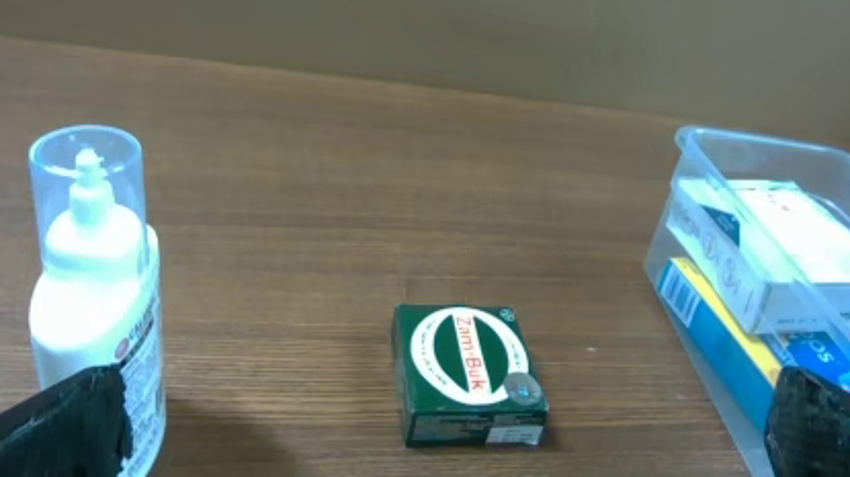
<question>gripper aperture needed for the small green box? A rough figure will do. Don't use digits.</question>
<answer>six centimetres</answer>
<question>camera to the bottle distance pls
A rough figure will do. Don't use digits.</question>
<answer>twenty centimetres</answer>
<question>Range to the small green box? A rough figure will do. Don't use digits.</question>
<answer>twenty-nine centimetres</answer>
